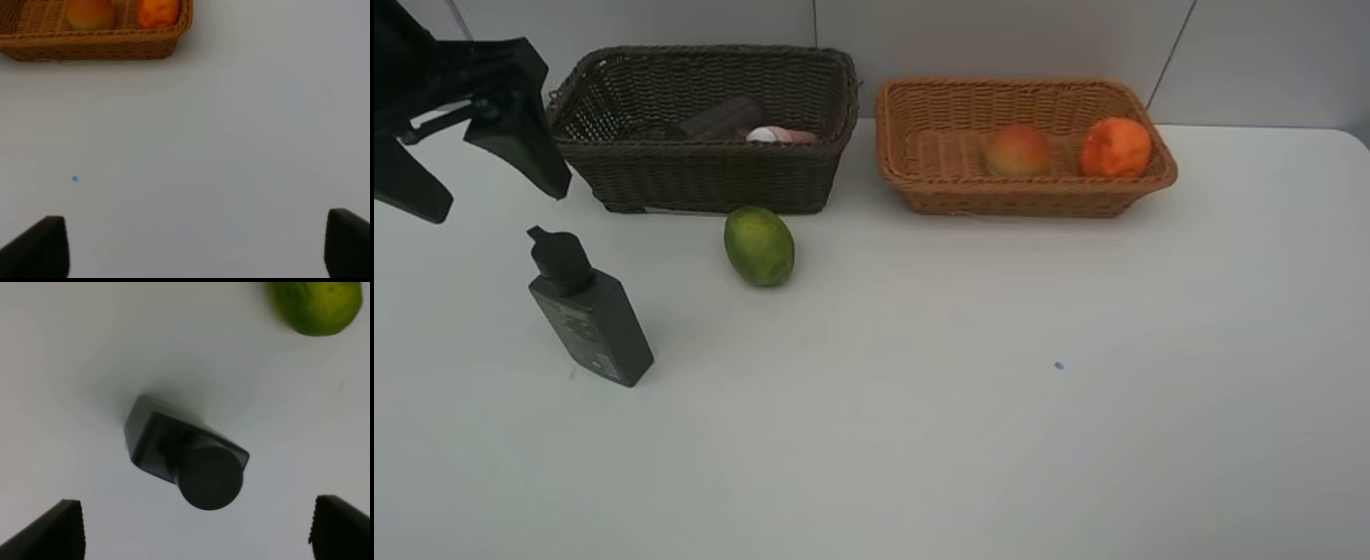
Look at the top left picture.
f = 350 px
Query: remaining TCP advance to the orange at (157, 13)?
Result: 37 cm
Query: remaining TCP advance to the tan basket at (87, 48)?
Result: 37 cm
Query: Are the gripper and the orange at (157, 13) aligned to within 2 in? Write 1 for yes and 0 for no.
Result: 0
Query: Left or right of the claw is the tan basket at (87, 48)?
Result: left
